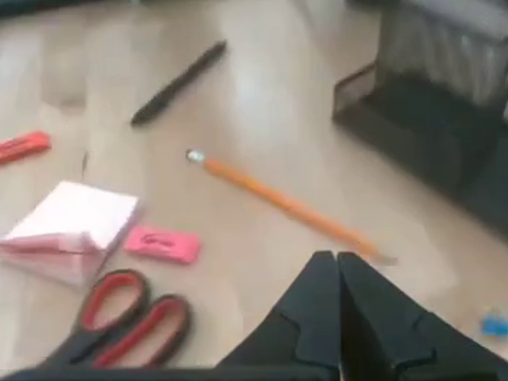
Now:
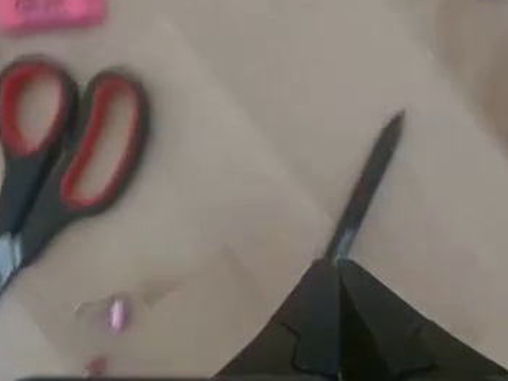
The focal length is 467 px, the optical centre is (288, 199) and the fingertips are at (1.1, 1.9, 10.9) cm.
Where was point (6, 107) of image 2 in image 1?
[98, 296]
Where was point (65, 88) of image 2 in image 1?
[140, 297]
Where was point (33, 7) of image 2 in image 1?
[151, 243]
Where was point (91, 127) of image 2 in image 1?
[141, 328]
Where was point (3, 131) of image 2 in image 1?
[85, 310]
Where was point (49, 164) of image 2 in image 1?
[101, 342]
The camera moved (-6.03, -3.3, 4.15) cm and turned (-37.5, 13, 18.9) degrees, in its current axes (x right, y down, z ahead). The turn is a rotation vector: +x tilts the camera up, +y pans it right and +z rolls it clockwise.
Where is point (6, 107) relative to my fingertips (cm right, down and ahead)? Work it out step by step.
Match in image 1: (98, 296)
Lens distortion: small
Without the rotation = (98, 296) rotated by (37.5, -13, -18.9) degrees = (-58, 62)
Disparity in x = -58 - 6 = -64 px
Pixels from centre = -58 - 288 = -346 px
Depth = (focal length · move right - pixels from centre · move ahead) / disparity = (467 · (-6.03) - (-346) · 4.15) / (-64) = (-2816.01 - (-1435.9)) / (-64) = -1380.11 / (-64) = 21.6 cm
Right of the camera ≈ -13.2 cm
Down from the camera ≈ -4.3 cm
From the fingertips = (right, down, depth) - fingertips = (-13.2, -4.3, 21.6) - (1.1, 1.9, 10.9) = (-14.3, -6.2, 10.7) cm
Would the fingertips close on that exact spot? no
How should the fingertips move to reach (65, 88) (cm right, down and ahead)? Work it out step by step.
Match in image 1: (140, 297)
Lens distortion: small
Without the rotation = (140, 297) rotated by (37.5, -13, -18.9) degrees = (-9, 47)
Disparity in x = -9 - 65 = -74 px
Pixels from centre = -9 - 288 = -297 px
Depth = (focal length · move right - pixels from centre · move ahead) / disparity = (467 · (-6.03) - (-297) · 4.15) / (-74) = (-2816.01 - (-1232.55)) / (-74) = -1583.46 / (-74) = 21.4 cm
Right of the camera = (x - centre x) · depth / focal length = (65 - 288) · 21.4 / 467 = -10.2 cm
Down from the camera = (y - centre y) · depth / focal length = (88 - 199) · 21.4 / 467 = -5.1 cm
From the fingertips = (right, down, depth) - fingertips = (-10.2, -5.1, 21.4) - (1.1, 1.9, 10.9) = (-11.3, -7.0, 10.5) cm
Would the fingertips close on that exact spot? no
